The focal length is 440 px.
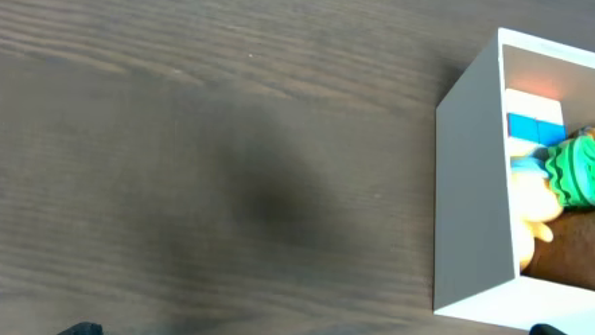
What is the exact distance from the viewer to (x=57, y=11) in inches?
14.90

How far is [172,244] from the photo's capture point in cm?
30.2

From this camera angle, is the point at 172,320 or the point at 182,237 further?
the point at 182,237

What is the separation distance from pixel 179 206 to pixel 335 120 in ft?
0.487

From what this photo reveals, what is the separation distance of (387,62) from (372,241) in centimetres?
18.1

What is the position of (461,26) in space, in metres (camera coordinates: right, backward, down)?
(0.171, -0.460, -0.147)

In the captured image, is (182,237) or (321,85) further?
(321,85)

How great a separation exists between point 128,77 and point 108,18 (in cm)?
6.6

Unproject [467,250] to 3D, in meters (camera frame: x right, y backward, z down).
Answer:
(0.111, -0.279, 0.054)

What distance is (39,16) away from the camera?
0.372 meters

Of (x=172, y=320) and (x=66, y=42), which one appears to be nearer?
(x=172, y=320)

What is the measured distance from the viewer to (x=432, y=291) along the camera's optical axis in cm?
31.9

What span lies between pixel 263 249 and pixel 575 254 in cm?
20.6

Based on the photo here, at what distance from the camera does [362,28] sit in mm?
432

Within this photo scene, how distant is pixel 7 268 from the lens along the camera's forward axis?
277 mm

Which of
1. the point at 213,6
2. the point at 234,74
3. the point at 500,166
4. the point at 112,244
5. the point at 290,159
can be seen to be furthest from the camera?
the point at 213,6

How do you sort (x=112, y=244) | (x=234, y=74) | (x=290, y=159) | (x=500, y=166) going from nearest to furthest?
(x=500, y=166) → (x=112, y=244) → (x=290, y=159) → (x=234, y=74)

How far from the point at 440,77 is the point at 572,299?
0.803ft

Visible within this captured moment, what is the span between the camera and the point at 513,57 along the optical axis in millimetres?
323

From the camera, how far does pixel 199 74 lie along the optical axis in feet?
1.225

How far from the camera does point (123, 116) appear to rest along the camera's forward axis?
1.123 ft

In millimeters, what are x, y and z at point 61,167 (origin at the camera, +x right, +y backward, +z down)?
(-168, -315, 0)

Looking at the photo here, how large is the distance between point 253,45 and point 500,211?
25.5 cm
